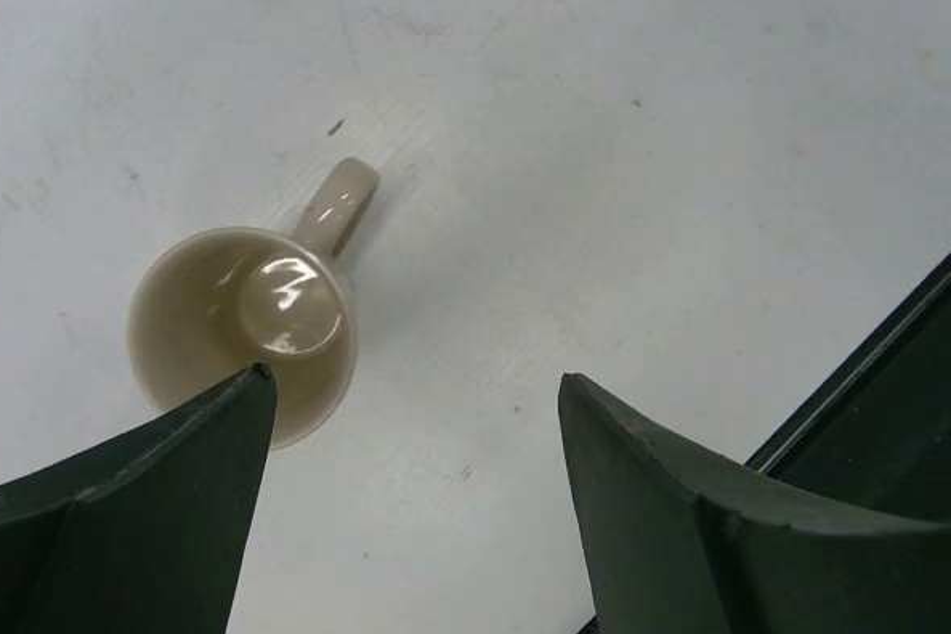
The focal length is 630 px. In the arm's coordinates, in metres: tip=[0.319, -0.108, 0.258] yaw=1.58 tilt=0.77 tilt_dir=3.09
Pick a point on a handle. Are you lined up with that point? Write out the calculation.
Handle: at (339, 201)
Spot straight below the gripper: (407, 291)
Gap right in the image ≈ -0.030 m
Gap up in the image ≈ 0.048 m
Image right, in the arm's axes = (cos(yaw), sin(yaw)) = (cos(1.58), sin(1.58)) = (-0.009, 1.000)
Image up, in the arm's axes = (-sin(yaw), cos(yaw)) = (-1.000, -0.009)
Move = gap right × image right + gap up × image up = -0.030 × (-0.009, 1.000) + 0.048 × (-1.000, -0.009) = (-0.048, -0.030) m
New position = tip + move = (0.319, -0.108) + (-0.048, -0.030) = (0.271, -0.138) m
Length of the move = √((-0.048)² + (-0.030)²) = 0.057 m
Lined up (within 0.02 m)? 0.057 ≥ 0.02, so no
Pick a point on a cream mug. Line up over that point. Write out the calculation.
Cream mug: at (254, 313)
Spot straight below the gripper: (407, 291)
Gap right in the image ≈ -0.093 m
Gap up in the image ≈ -0.013 m
Image right, in the arm's axes = (cos(yaw), sin(yaw)) = (cos(1.58), sin(1.58)) = (-0.009, 1.000)
Image up, in the arm's axes = (-sin(yaw), cos(yaw)) = (-1.000, -0.009)
Move = gap right × image right + gap up × image up = -0.093 × (-0.009, 1.000) + (-0.013) × (-1.000, -0.009) = (0.014, -0.093) m
New position = tip + move = (0.319, -0.108) + (0.014, -0.093) = (0.333, -0.201) m
Length of the move = √(0.014² + (-0.093)²) = 0.094 m
Lined up before moving (within 0.02 m)? 0.094 ≥ 0.02, so no
